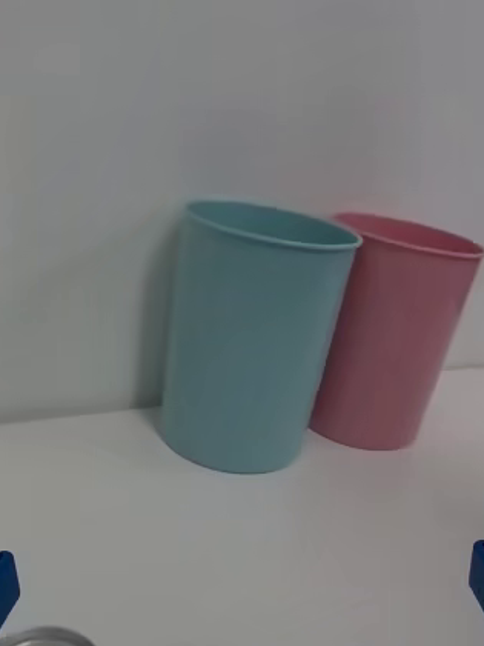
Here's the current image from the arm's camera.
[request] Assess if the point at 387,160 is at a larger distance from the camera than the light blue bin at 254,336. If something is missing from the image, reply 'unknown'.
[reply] Yes.
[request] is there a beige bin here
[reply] No.
